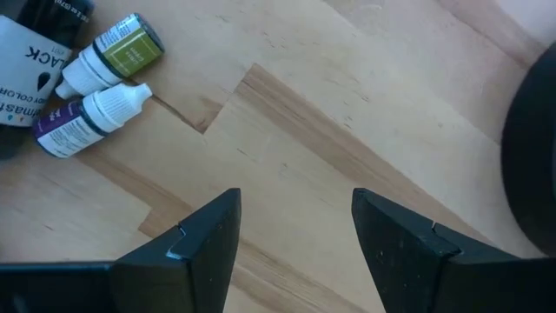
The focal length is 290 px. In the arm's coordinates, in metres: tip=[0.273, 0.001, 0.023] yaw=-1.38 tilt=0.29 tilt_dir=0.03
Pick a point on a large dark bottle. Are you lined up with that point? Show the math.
Large dark bottle: at (41, 23)
Where the gripper would land: (294, 187)
Offset right in the image: about -0.098 m
Offset up in the image: about 0.068 m
Image right, in the arm's axes = (cos(yaw), sin(yaw)) = (cos(-1.38), sin(-1.38)) = (0.190, -0.982)
Image up, in the arm's axes = (-sin(yaw), cos(yaw)) = (0.982, 0.190)
Move = offset right * image right + offset up * image up = -0.098 * (0.190, -0.982) + 0.068 * (0.982, 0.190) = (0.048, 0.109) m
Target = tip + move = (0.273, 0.001) + (0.048, 0.109) = (0.321, 0.110) m
Distance to move = sqrt(0.048^2 + 0.109^2) = 0.119 m
Lined up (within 0.02 m)? 0.119 >= 0.02, so no
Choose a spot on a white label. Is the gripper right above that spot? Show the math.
White label: at (33, 56)
Where the gripper would land: (294, 187)
Offset right in the image: about -0.101 m
Offset up in the image: about 0.055 m
Image right, in the arm's axes = (cos(yaw), sin(yaw)) = (cos(-1.38), sin(-1.38)) = (0.190, -0.982)
Image up, in the arm's axes = (-sin(yaw), cos(yaw)) = (0.982, 0.190)
Move = offset right * image right + offset up * image up = -0.101 * (0.190, -0.982) + 0.055 * (0.982, 0.190) = (0.035, 0.110) m
Target = tip + move = (0.273, 0.001) + (0.035, 0.110) = (0.308, 0.111) m
Distance to move = sqrt(0.035^2 + 0.110^2) = 0.115 m
Lined up (within 0.02 m)? 0.115 >= 0.02, so no
